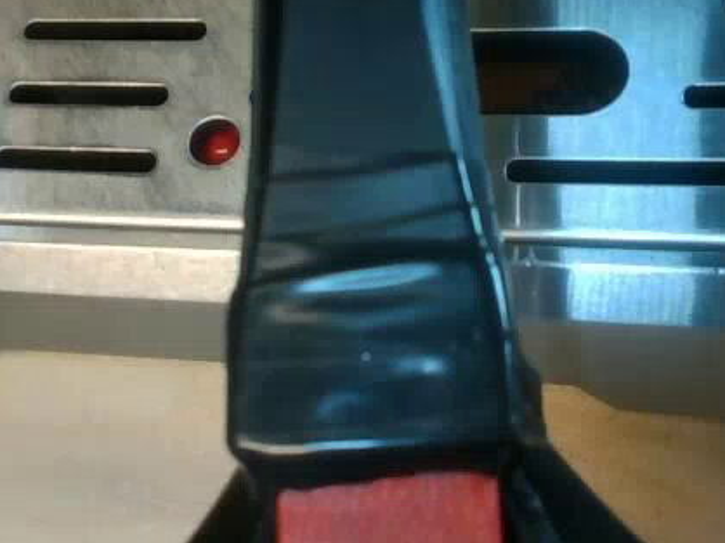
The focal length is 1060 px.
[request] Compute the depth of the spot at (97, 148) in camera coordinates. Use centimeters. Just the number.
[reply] 22.5
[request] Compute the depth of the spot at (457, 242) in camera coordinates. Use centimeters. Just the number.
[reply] 9.1
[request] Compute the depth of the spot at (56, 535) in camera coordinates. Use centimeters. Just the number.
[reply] 25.9
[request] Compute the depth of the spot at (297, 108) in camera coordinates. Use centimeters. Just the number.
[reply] 9.7
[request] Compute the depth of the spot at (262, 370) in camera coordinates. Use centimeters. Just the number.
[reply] 9.1
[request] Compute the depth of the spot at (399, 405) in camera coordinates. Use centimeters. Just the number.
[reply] 8.8
